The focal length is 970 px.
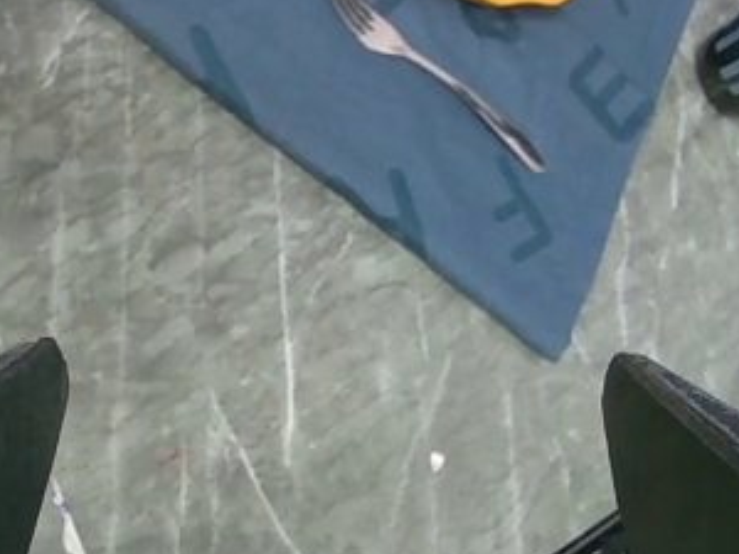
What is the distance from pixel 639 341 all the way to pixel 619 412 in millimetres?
443

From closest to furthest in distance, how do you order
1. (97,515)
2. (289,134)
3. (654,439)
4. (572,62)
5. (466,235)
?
(654,439)
(97,515)
(289,134)
(466,235)
(572,62)

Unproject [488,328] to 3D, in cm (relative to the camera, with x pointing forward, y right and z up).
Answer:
(51.4, 6.3, -2.7)

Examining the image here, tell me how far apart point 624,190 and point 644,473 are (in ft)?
1.574

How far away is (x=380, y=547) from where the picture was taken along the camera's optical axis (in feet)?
1.496

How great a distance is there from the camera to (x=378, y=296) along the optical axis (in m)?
0.484

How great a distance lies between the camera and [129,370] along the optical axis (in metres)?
0.414

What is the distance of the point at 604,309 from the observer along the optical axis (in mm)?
559

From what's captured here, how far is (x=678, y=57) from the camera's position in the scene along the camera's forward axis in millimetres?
641

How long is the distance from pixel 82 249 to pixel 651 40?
400 mm

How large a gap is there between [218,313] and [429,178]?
135mm

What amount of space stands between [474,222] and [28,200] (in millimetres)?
224

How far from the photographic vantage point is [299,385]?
0.452m

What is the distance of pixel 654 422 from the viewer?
4.91 inches

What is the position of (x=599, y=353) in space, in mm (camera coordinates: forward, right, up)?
(550, 131, -43)

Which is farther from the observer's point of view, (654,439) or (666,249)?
(666,249)

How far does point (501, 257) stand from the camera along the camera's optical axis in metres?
0.515

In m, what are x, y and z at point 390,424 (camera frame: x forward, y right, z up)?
(0.472, 0.010, -0.072)

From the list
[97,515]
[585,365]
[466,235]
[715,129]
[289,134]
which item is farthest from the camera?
[715,129]

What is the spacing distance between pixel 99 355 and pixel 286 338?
88mm

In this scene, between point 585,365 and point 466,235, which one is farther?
point 585,365

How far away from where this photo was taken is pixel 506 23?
22.10 inches

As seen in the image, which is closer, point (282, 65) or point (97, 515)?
point (97, 515)
